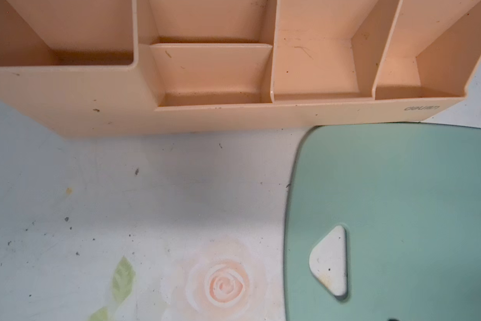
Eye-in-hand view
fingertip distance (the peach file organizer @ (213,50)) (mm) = 144
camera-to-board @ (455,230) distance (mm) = 243
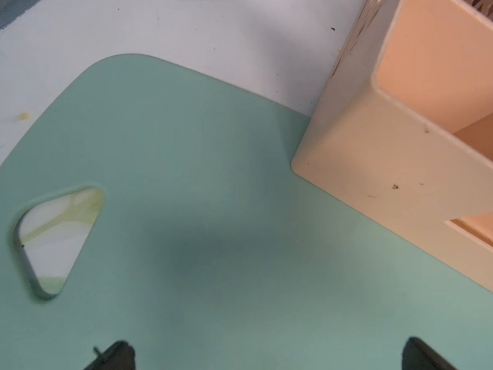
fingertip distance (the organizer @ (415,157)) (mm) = 85
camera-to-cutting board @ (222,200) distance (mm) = 170
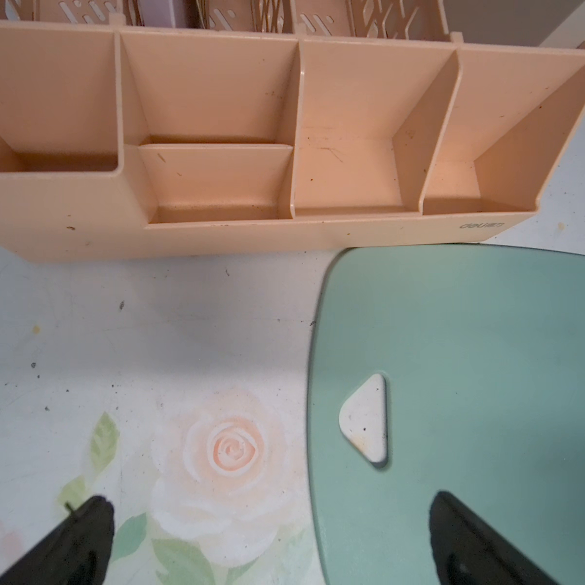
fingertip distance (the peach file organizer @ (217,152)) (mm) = 145
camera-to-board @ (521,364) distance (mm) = 244
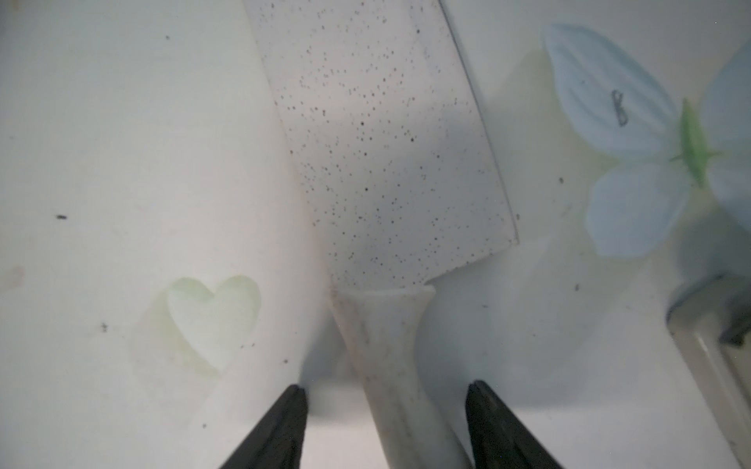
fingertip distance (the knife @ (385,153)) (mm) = 80
